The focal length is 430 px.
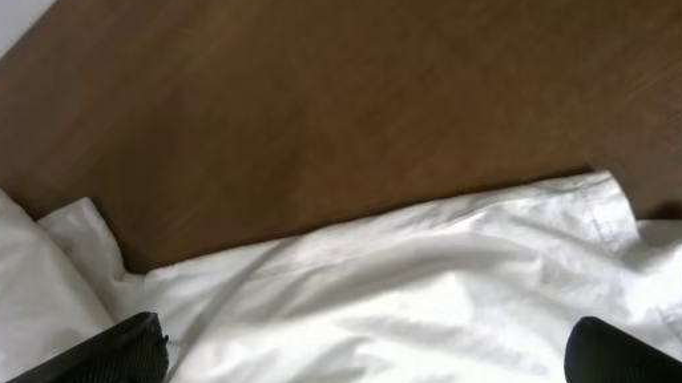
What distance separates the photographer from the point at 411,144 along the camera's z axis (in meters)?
0.28

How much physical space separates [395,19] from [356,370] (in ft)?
0.78

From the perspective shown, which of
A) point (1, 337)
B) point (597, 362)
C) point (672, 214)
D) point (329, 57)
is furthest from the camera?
point (1, 337)

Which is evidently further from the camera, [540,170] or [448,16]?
[448,16]

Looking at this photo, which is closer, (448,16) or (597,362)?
(597,362)

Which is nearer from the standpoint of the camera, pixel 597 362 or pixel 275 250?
pixel 597 362

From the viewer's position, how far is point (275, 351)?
1.012ft

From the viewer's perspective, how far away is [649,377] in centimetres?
6.7

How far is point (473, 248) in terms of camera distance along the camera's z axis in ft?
0.87

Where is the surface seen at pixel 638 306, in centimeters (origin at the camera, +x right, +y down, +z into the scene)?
(16.8, 6.5, 23.4)

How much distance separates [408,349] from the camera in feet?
0.91

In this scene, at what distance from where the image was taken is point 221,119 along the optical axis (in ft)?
1.09

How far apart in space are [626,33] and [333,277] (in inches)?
9.31

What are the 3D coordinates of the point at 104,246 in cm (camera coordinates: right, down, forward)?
(-19.0, 4.4, 35.9)

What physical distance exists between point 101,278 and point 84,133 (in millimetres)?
124

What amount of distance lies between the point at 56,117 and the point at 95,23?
89mm

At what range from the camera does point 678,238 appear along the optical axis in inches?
8.99

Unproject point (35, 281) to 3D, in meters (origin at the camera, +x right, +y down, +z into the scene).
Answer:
(-0.238, 0.070, 0.350)

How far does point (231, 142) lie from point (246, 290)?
10.9cm

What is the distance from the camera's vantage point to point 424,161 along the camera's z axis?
27.8 centimetres

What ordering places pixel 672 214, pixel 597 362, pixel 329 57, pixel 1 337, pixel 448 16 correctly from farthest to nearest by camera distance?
pixel 1 337, pixel 329 57, pixel 448 16, pixel 672 214, pixel 597 362

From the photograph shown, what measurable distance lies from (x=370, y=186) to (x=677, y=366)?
22.8 centimetres

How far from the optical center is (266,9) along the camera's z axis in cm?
32.2
